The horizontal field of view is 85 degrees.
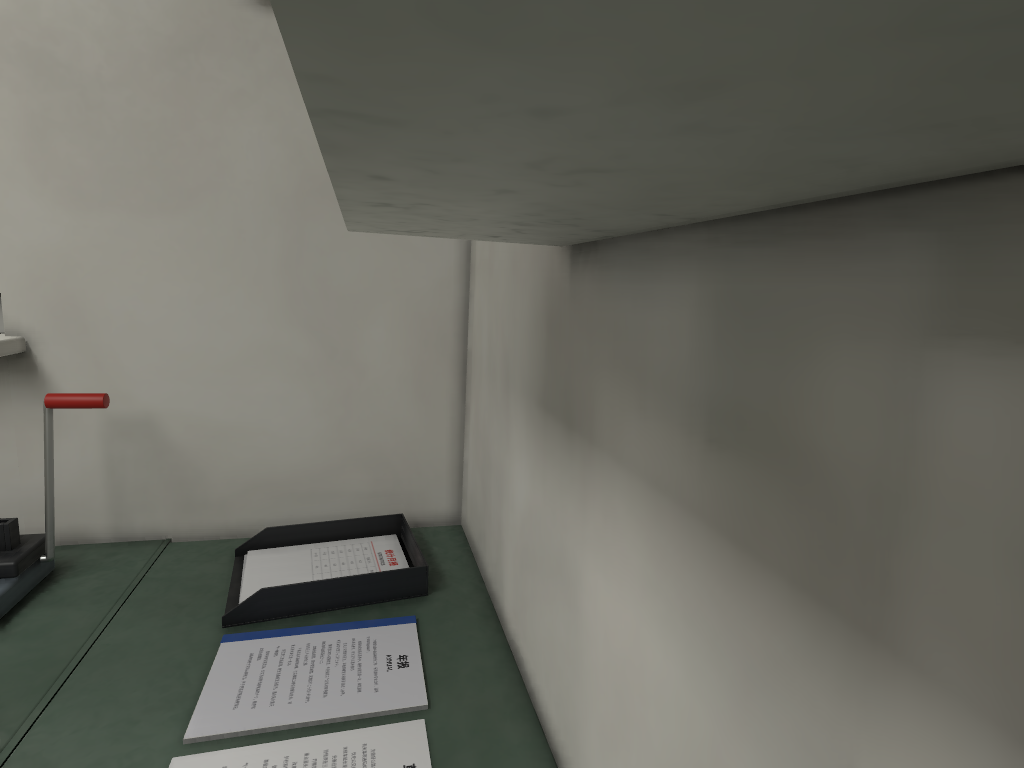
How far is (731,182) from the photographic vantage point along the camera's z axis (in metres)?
0.257

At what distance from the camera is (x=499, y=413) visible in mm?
989

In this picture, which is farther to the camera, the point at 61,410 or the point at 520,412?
the point at 61,410

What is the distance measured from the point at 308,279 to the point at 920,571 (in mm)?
1165

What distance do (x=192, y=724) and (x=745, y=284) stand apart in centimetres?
81.6

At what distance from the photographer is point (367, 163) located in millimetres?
255

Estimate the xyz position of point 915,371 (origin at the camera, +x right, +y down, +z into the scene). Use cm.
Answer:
(17.6, -0.5, 24.3)

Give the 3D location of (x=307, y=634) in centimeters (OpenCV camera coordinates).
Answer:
(-32.7, 40.0, 89.2)

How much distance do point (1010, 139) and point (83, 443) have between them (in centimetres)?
141.9

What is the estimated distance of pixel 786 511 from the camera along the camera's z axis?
1.039 ft

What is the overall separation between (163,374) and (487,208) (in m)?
1.044

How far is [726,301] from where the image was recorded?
1.214 ft

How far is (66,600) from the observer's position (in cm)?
96.3

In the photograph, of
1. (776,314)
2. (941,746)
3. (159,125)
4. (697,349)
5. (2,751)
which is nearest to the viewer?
(941,746)

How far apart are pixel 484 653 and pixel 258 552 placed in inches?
20.86

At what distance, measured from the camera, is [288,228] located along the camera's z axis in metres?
1.160

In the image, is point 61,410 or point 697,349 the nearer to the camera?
point 697,349

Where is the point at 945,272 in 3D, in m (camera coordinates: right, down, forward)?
(0.179, -0.046, 0.231)

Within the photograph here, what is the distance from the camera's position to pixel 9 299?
41.76 inches

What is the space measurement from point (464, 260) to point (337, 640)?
2.627 ft

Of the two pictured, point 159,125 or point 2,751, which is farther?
point 159,125

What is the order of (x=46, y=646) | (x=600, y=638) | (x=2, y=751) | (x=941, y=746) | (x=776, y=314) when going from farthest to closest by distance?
1. (x=46, y=646)
2. (x=2, y=751)
3. (x=600, y=638)
4. (x=776, y=314)
5. (x=941, y=746)

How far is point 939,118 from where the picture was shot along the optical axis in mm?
158
